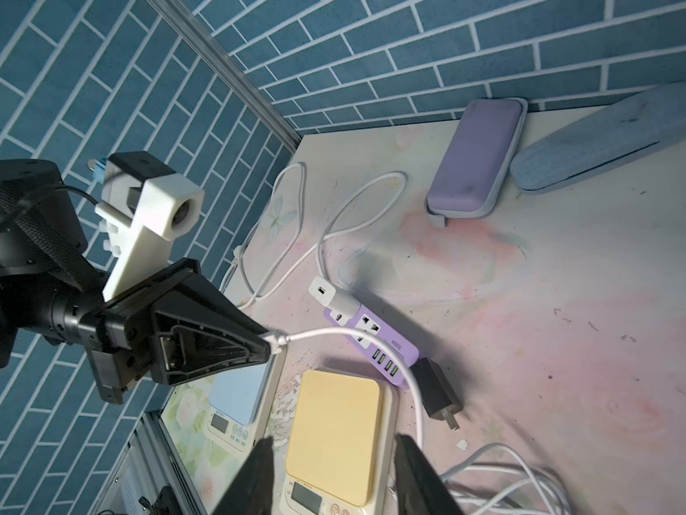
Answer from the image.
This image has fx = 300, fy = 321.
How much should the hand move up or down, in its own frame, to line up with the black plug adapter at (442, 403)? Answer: down: 6.0 in
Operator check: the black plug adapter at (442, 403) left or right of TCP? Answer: right
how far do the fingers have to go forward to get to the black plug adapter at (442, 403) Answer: 6.1 in
